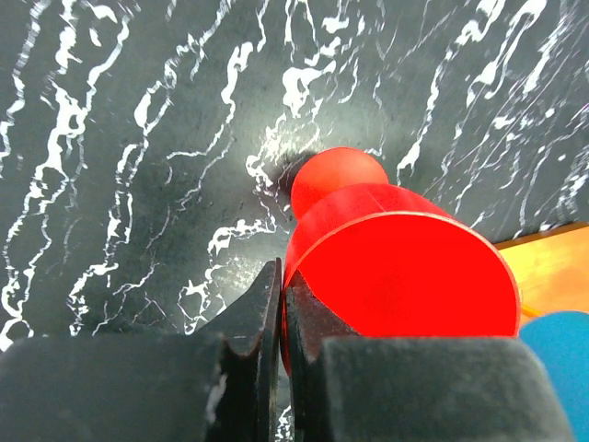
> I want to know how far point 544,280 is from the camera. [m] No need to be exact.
It's about 0.36 metres away.
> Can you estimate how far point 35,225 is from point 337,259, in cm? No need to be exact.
Best guess: 26 centimetres.
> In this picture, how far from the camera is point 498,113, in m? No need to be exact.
It's 0.35 metres away.
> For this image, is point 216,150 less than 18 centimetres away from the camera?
no
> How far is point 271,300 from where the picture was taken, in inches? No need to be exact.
Roughly 4 inches.
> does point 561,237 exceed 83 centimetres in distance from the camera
no
